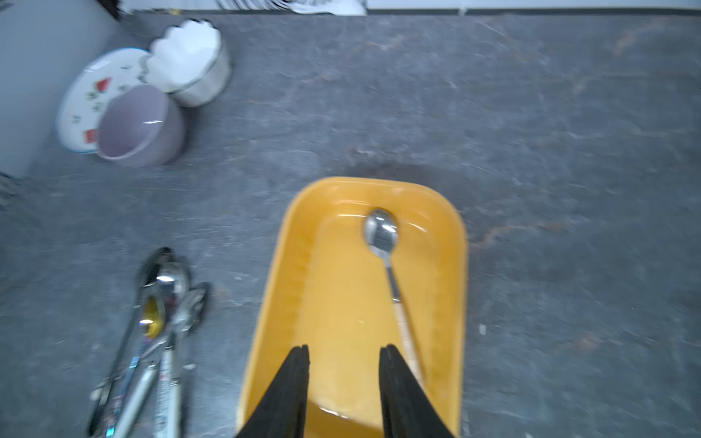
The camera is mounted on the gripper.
Measure the gap from the fingertips to the spoon at <380, 233>. In centimeters, please. Format: JSON -> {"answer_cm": 17.8}
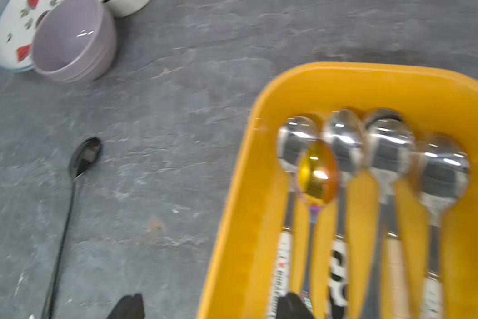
Measure the gap from the fingertips to the spoon at <86, 155>. In centimeters, please. Format: JSON -> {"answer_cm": 32.7}
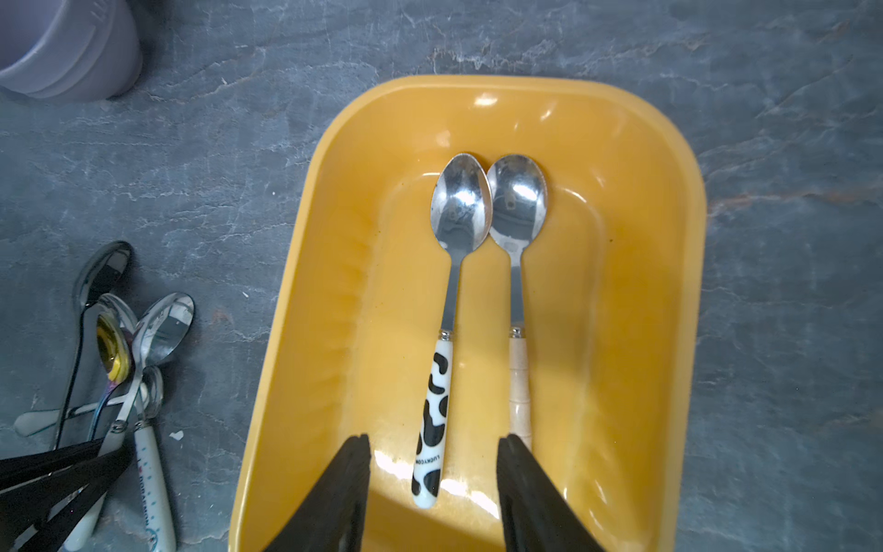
Measure the gap from the fingertips to the spoon at <461, 196>. In centimeters, please. Format: JSON -> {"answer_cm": 12.2}
